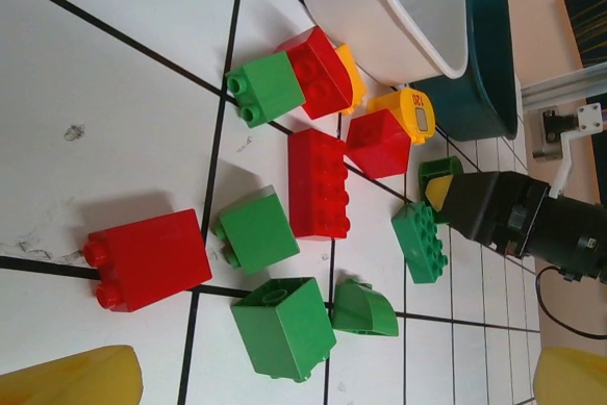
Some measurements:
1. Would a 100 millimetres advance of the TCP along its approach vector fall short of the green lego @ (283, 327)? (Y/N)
N.
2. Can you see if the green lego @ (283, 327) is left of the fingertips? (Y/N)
Y.
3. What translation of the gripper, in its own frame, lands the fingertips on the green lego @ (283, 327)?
Left 23 millimetres / down 55 millimetres / forward 75 millimetres.
